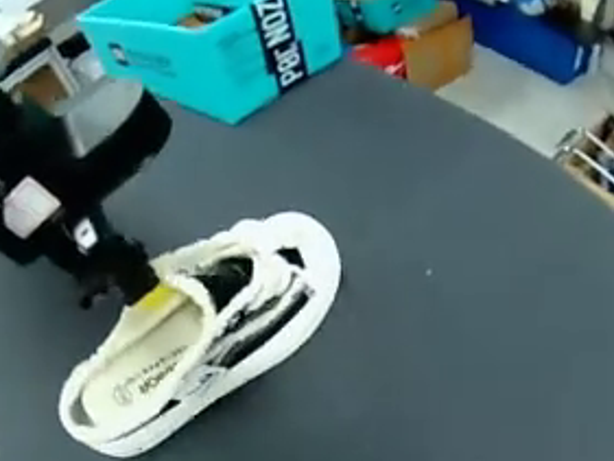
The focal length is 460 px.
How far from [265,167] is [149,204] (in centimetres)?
13.9

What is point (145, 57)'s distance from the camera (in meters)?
0.607

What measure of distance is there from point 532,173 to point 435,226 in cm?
15.6

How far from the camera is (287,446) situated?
1.039 feet

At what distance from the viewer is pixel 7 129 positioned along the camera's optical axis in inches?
7.14

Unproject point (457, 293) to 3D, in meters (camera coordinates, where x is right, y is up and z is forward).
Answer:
(0.134, -0.049, 0.391)

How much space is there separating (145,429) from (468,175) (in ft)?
1.346

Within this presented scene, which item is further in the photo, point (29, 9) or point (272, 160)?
point (29, 9)

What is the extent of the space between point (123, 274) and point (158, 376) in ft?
0.325

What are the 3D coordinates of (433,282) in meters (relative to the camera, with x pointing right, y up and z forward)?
(0.113, -0.041, 0.400)

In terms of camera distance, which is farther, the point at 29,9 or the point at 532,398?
the point at 29,9

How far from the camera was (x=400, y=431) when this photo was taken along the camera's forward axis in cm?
31.7

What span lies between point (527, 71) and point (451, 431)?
2232 millimetres

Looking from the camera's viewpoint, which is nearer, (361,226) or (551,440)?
(551,440)

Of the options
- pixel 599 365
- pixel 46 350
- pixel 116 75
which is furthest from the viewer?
pixel 116 75

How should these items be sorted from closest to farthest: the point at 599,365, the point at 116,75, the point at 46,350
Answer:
the point at 599,365 → the point at 46,350 → the point at 116,75

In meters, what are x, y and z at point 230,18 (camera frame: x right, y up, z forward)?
(-0.074, 0.256, 0.498)

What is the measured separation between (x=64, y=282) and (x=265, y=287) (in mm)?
260

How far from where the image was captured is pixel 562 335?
35.6cm

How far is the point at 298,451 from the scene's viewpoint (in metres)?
0.314

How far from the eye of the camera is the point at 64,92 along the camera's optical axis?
4.656 ft

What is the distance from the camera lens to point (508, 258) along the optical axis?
41.2 centimetres

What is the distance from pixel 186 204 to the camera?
504 millimetres
